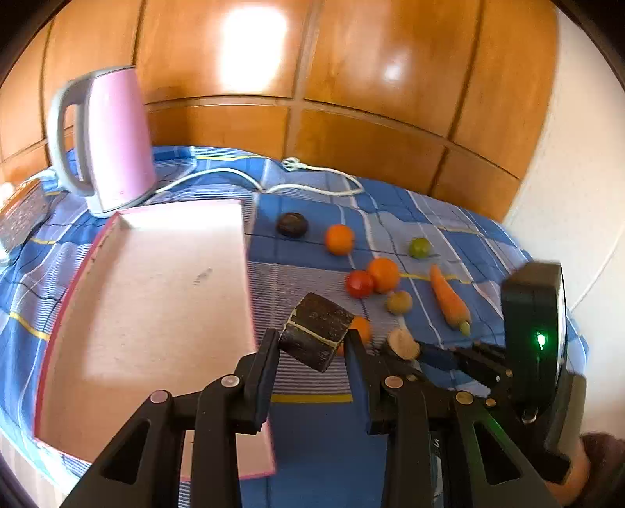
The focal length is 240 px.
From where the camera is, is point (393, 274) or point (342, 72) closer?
point (393, 274)

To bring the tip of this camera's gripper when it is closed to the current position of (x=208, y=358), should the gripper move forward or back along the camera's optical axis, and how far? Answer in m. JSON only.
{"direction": "forward", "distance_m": 0.037}

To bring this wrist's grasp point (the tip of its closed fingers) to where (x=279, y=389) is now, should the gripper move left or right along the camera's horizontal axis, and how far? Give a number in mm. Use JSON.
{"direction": "left", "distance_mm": 23}

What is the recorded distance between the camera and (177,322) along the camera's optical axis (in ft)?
0.604

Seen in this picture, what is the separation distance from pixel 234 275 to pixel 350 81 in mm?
452

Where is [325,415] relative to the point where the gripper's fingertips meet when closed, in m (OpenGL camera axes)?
(0.012, -0.071, -0.024)

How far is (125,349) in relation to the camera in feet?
0.496

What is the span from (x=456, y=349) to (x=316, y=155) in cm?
47.3

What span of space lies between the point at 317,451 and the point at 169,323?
0.159 meters

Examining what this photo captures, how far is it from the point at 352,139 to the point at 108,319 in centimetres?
54.1

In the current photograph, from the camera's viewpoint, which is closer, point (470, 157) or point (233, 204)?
point (233, 204)

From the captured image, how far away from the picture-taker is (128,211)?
25.3 centimetres

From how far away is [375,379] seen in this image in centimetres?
8.0

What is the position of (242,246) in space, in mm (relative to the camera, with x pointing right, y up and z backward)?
(-65, 24, -226)

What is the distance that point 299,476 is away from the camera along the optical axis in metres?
0.117

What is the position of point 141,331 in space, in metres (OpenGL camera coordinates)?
(-0.148, -0.052, -0.168)

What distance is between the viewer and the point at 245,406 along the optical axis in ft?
0.225

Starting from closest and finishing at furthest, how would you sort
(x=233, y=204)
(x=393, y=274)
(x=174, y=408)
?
(x=174, y=408)
(x=393, y=274)
(x=233, y=204)

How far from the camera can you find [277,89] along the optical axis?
383 millimetres

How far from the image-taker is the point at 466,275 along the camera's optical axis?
0.329 m

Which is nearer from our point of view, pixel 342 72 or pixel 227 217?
pixel 227 217

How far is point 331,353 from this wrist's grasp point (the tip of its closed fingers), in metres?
0.024

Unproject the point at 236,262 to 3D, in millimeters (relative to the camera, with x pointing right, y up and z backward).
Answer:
(-79, 10, -251)

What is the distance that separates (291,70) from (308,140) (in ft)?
0.549

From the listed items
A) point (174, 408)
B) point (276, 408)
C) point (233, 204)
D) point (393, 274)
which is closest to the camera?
point (174, 408)

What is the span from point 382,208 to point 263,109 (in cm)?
32.2

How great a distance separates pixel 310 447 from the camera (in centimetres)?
13.4
